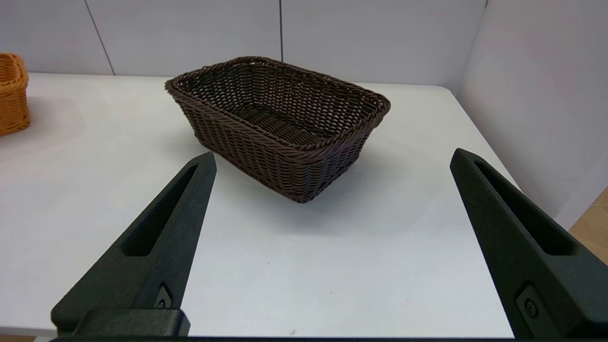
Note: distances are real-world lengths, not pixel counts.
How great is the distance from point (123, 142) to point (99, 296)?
1.699ft

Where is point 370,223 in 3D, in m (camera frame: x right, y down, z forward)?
(0.079, 0.061, 0.367)

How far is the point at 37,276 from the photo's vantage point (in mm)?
311

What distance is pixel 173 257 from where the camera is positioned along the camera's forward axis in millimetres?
83

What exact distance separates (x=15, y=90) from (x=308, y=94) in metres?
0.48

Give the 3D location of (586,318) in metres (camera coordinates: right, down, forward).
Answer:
(0.056, 0.029, 0.061)

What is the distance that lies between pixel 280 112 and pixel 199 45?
286 millimetres

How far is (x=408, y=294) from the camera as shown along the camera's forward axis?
11.66 inches

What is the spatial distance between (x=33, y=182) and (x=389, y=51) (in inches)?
26.06

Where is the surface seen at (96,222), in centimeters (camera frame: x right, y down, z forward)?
(-25.2, 6.0, 36.9)

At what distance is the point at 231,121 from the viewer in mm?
366

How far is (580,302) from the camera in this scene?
64mm

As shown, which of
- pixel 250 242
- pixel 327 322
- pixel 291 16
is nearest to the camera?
pixel 327 322

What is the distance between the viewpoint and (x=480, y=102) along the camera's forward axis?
1.951 ft

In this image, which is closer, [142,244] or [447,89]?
[142,244]

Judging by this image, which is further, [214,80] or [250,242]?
[214,80]

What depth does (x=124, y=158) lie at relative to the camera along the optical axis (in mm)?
472

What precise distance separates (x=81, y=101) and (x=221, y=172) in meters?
0.41

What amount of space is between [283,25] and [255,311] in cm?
55.8

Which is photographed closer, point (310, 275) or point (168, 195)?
point (168, 195)

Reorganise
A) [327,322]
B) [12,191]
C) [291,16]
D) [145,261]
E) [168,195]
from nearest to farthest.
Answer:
[145,261], [168,195], [327,322], [12,191], [291,16]

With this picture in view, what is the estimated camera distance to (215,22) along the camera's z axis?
639 mm

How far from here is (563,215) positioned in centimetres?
40.2
